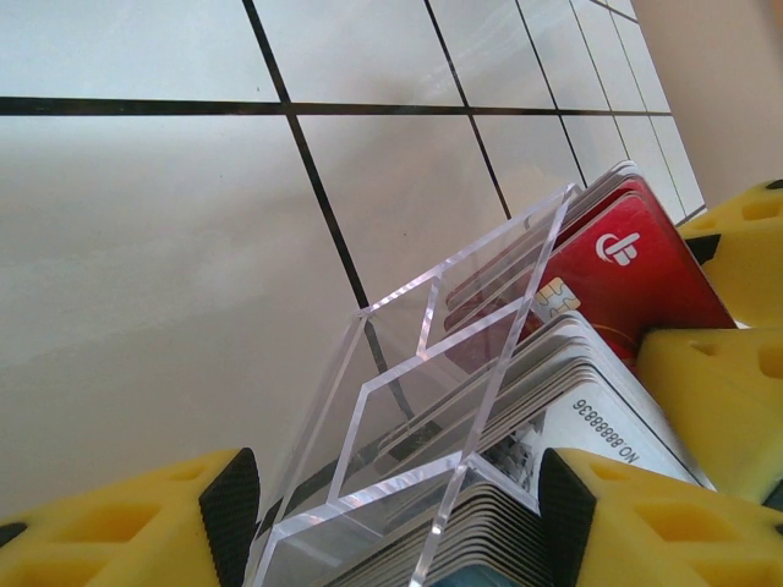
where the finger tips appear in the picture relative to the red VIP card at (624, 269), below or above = below
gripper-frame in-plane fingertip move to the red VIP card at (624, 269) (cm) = right: 5.1, then up: 3.0
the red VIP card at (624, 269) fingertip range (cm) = 6.6
